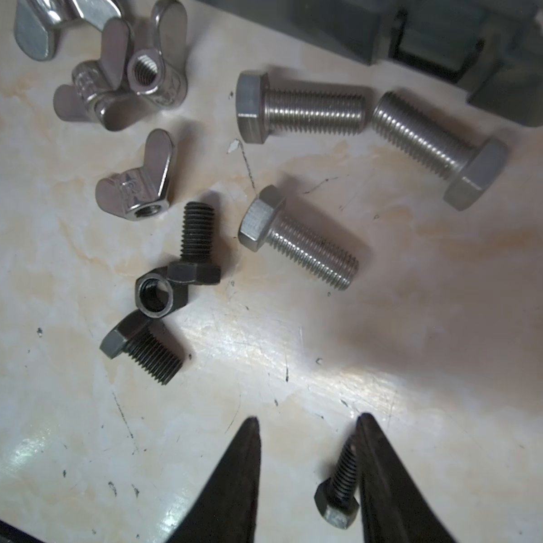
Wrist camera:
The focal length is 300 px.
Which way is the wing nut at (40, 32) from the gripper, left or right?

left

Distance between end-effector fingertips and the black bolt at (336, 501), in centimeters? Digits only.

6

In the tool frame, where vertically is the wing nut at (40, 32) compared with the gripper's line of pointing, in centimeters?

up by 11

How far does the hand need to go straight ahead to be even with the wing nut at (40, 32), in centimeters? Digits only.

11

